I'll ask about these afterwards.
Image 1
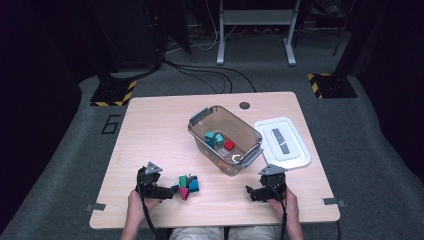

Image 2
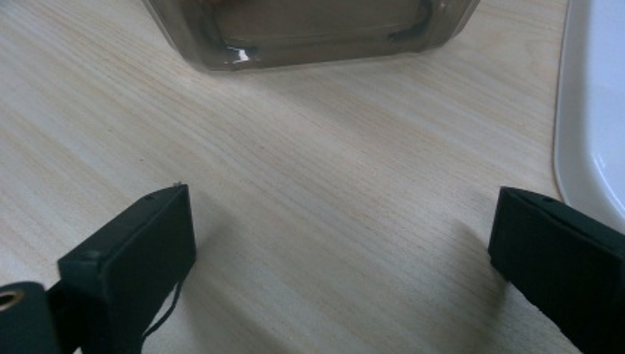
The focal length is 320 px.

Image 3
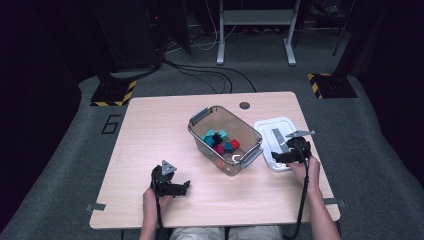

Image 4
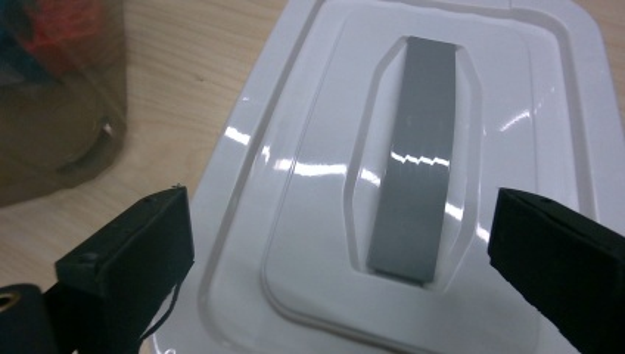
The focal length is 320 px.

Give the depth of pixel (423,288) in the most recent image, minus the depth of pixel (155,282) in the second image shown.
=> 48 mm
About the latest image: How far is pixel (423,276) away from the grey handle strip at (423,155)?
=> about 49 mm
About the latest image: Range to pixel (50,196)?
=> about 146 mm
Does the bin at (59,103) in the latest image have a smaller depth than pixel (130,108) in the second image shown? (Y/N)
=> N
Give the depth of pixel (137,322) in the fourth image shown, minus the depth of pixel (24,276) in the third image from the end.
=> -32 mm
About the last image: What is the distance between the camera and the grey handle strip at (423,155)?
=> about 134 mm
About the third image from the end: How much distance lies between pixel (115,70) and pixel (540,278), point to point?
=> about 162 mm
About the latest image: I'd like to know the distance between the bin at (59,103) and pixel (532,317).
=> about 235 mm
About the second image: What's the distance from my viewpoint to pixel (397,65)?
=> about 134 mm
